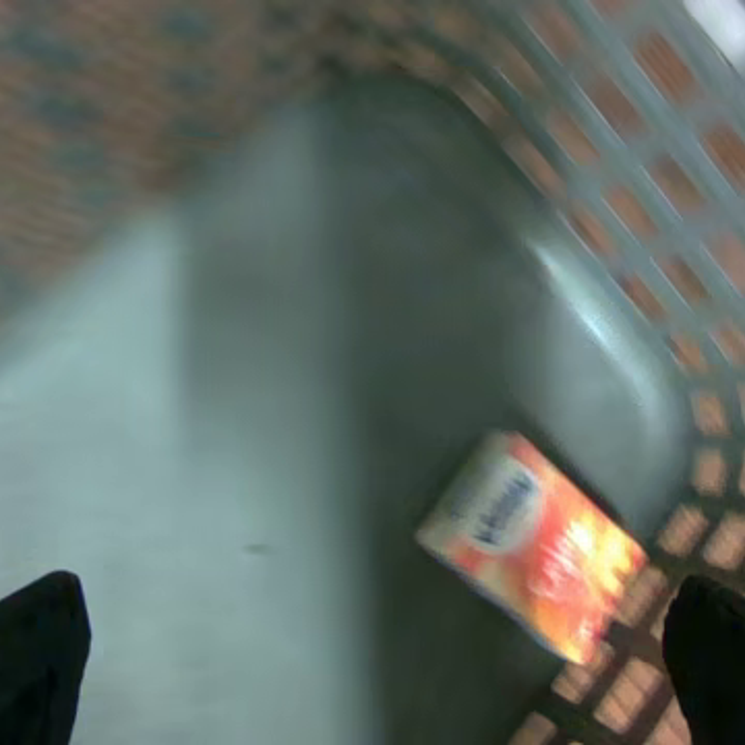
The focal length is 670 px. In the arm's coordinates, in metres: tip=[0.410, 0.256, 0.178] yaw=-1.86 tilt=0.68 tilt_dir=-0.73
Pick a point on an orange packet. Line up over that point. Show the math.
Orange packet: pixel (518, 530)
Where the gripper would land: (225, 526)
Offset right in the image ~ 0.101 m
Offset up in the image ~ 0.000 m
Image right, in the arm's axes = (cos(yaw), sin(yaw)) = (cos(-1.86), sin(-1.86)) = (-0.285, -0.958)
Image up, in the arm's axes = (-sin(yaw), cos(yaw)) = (0.958, -0.285)
Move = offset right * image right + offset up * image up = 0.101 * (-0.285, -0.958) + 0.000 * (0.958, -0.285) = (-0.029, -0.097) m
Target = tip + move = (0.410, 0.256) + (-0.029, -0.097) = (0.381, 0.159) m
Distance to move = sqrt((-0.029)**2 + (-0.097)**2) = 0.101 m
Lined up before moving (within 0.02 m)? 0.101 >= 0.02, so no
